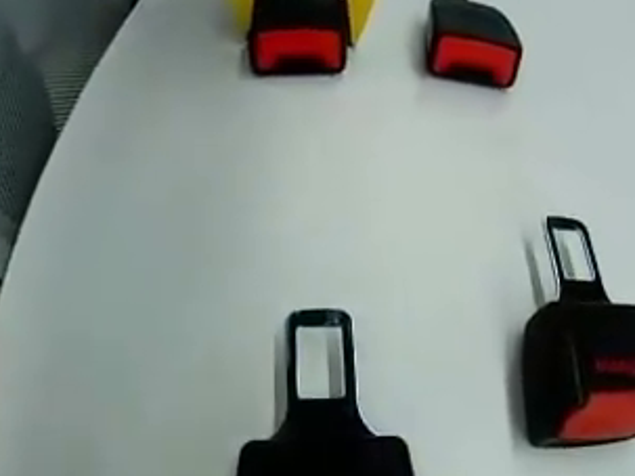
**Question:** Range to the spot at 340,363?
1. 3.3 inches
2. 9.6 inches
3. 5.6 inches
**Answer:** 3.

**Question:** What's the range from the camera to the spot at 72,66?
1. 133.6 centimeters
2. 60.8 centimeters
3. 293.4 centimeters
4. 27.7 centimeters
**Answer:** 4.

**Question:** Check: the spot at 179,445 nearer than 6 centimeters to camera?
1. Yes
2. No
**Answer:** 2.

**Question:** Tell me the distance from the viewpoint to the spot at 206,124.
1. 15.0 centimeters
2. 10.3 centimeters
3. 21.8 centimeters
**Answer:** 3.

